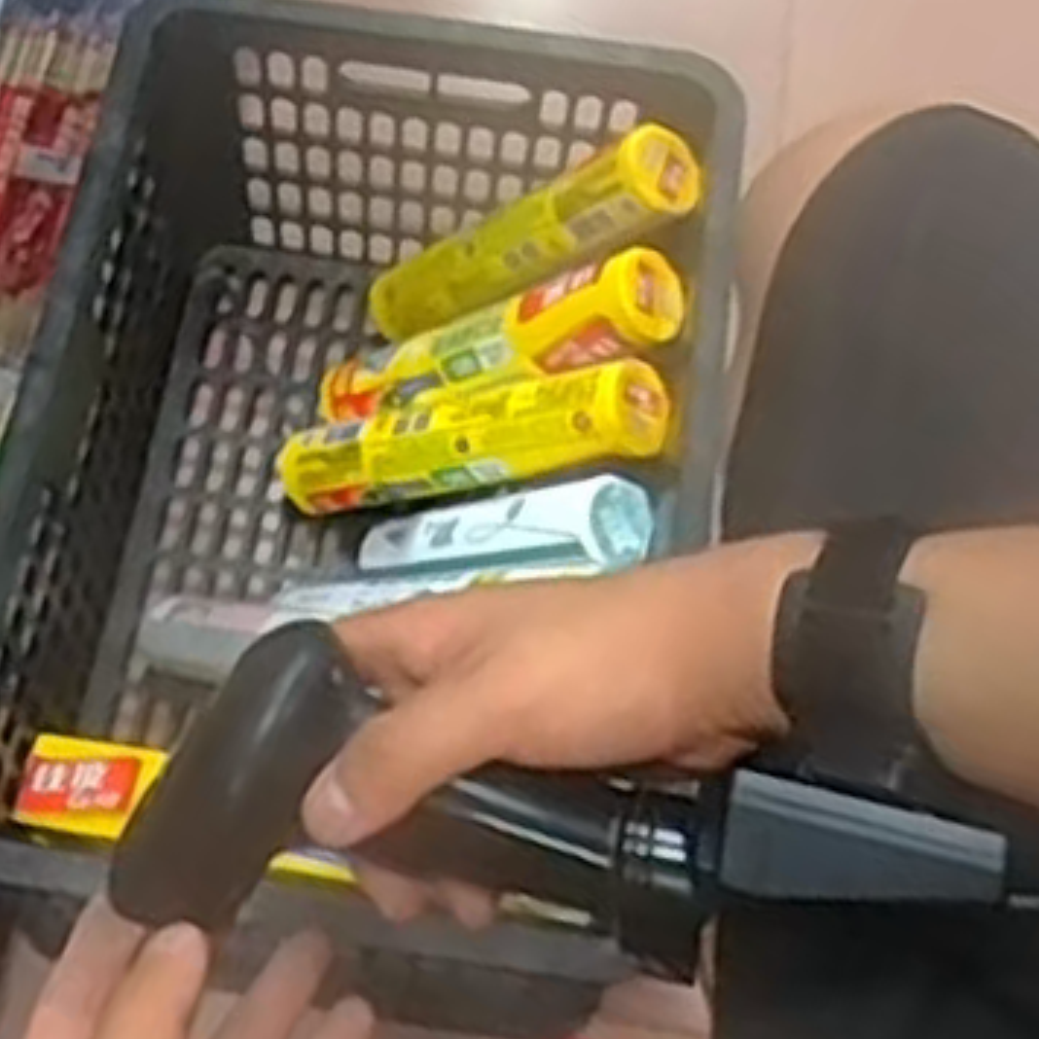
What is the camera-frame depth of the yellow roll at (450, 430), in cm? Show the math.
Edge pixels: (273, 478), (674, 405)
Physical size across the view ≈ 23.2 cm
Size in pixels = √((674 − 273)² + (478 − 405)²) = 408 px
Focal length ≈ 1750 px
Distance from the camera = focal length × physical size ÷ size in pixels = 1750 × 23.2 ÷ 408 = 99.5 cm
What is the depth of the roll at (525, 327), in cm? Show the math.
Edge pixels: (325, 422), (683, 278)
Physical size across the view ≈ 22.4 cm
Size in pixels = √((683 − 325)² + (422 − 278)²) = 386 px
Distance from the camera = focal length × physical size ÷ size in pixels = 1750 × 22.4 ÷ 386 = 101.6 cm
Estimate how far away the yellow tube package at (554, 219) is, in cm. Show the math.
Edge pixels: (377, 334), (695, 153)
Physical size across the view ≈ 21.7 cm
Size in pixels = √((695 − 377)² + (334 − 153)²) = 366 px
Distance from the camera = focal length × physical size ÷ size in pixels = 1750 × 21.7 ÷ 366 = 103.8 cm
